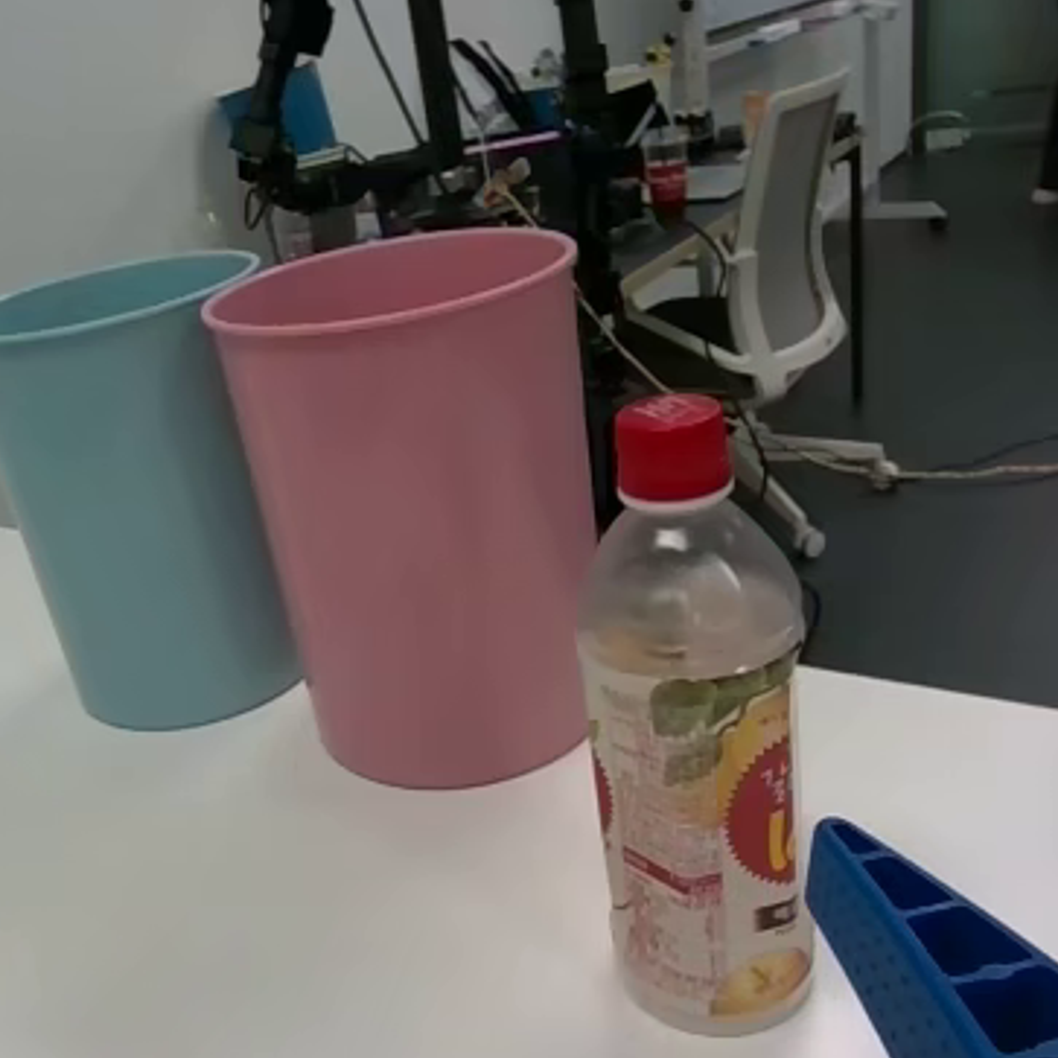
Estimate depth: the bottle. In inches, please. No need to be exact. Just the number.
=> 13
gripper aperture needed for the bottle, in inches? No need to be exact. Just the number.
=> 2
